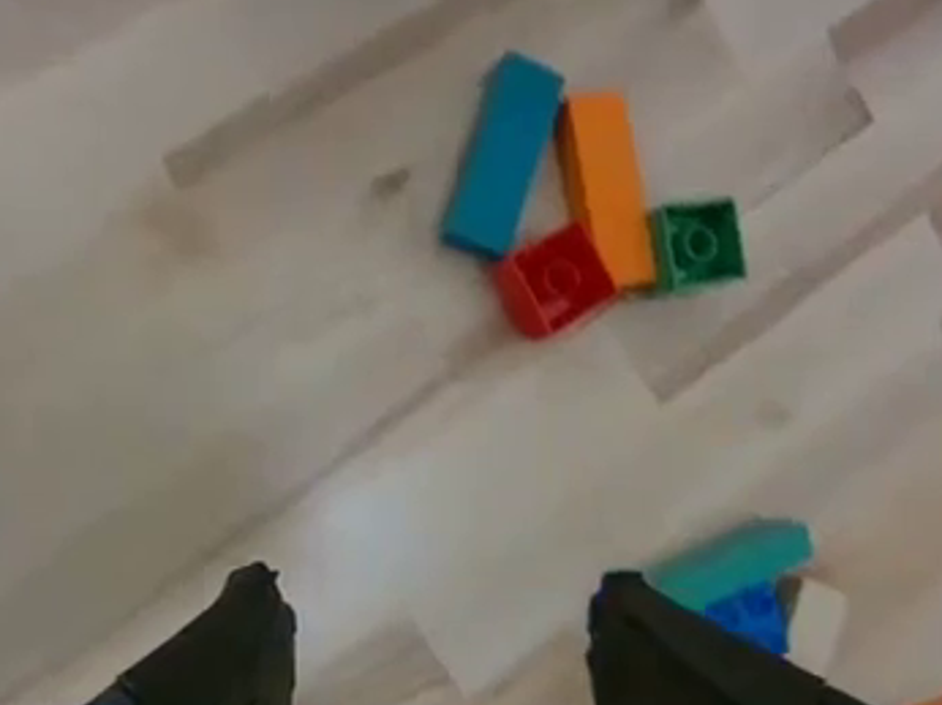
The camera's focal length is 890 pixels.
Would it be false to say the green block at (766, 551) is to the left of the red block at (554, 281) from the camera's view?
Yes.

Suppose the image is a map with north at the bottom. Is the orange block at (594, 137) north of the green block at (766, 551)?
No.

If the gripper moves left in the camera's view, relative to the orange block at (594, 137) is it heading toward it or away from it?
Away from it.

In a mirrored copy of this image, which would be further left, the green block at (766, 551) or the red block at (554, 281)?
The green block.

